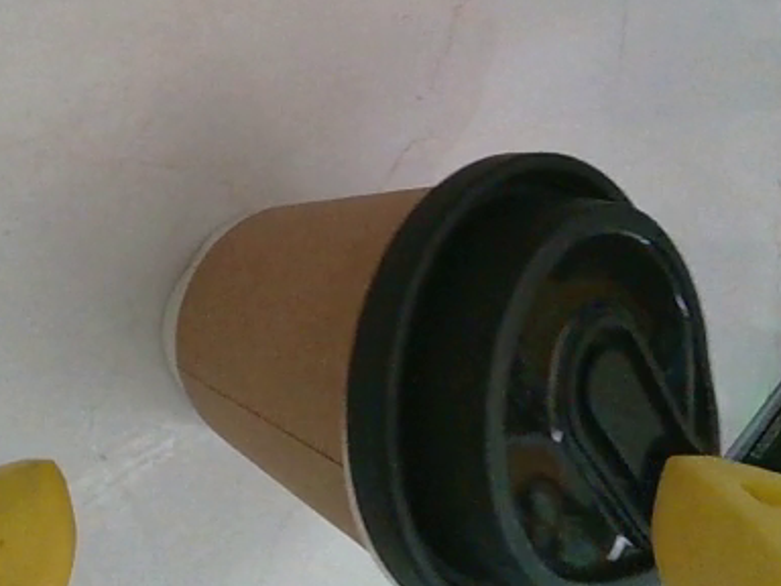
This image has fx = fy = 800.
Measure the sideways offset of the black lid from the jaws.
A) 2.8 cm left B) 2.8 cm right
B) 2.8 cm right
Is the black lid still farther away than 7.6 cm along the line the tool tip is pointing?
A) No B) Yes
A) No
